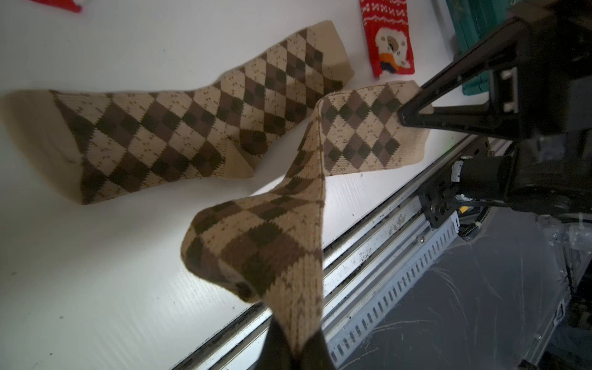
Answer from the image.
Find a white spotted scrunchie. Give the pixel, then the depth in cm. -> white spotted scrunchie not visible
